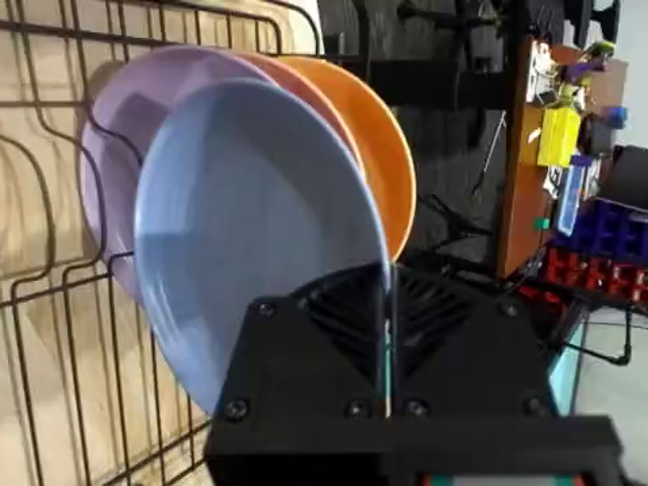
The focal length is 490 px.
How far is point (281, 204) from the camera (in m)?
0.229
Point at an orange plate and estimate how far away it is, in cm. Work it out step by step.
Position in the image: (375, 149)
Edges: (320, 59), (412, 222)
Apparent size = sqrt((412 - 320)^2 + (222 - 59)^2) = 187 px
Actual size: about 12.3 cm
Depth = focal length * actual size / apparent size = 490 * 12.3 / 187 = 32.2 cm
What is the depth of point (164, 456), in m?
0.414
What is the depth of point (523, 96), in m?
1.384
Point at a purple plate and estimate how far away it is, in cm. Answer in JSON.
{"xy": [114, 149], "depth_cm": 30.9}
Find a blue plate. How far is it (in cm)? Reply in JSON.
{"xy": [247, 231], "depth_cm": 23.8}
